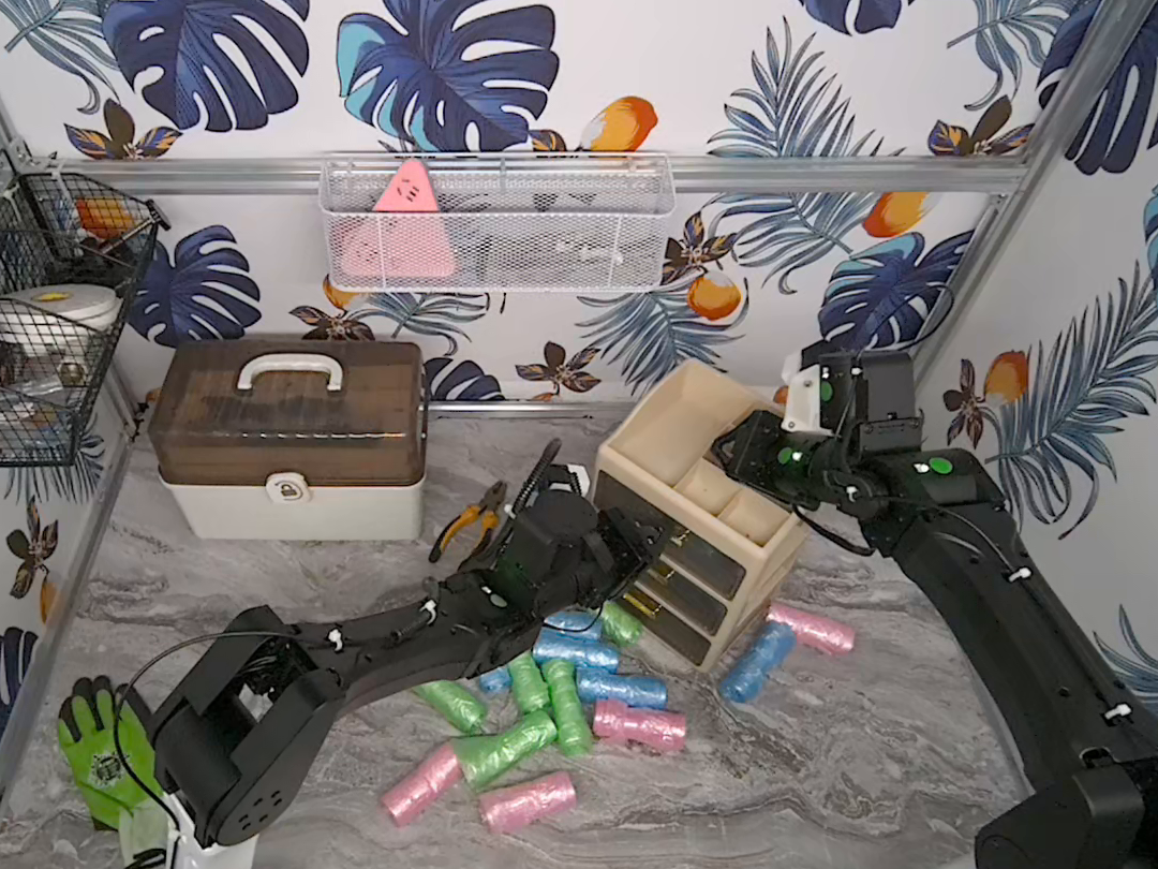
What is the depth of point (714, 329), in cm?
117.9
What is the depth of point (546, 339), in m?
1.201
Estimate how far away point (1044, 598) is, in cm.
49.6
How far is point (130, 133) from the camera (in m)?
0.935
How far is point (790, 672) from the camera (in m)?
0.967
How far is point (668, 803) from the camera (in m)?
0.872
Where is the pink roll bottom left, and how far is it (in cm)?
(443, 765), 87.4 cm
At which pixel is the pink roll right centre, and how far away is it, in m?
(657, 732), 0.887 m
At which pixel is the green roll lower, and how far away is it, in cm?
(485, 757), 86.0 cm
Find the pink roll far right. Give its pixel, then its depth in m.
(820, 633), 0.967 m
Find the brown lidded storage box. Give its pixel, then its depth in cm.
(246, 445), 97.5 cm
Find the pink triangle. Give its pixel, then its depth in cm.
(406, 242), 91.0 cm
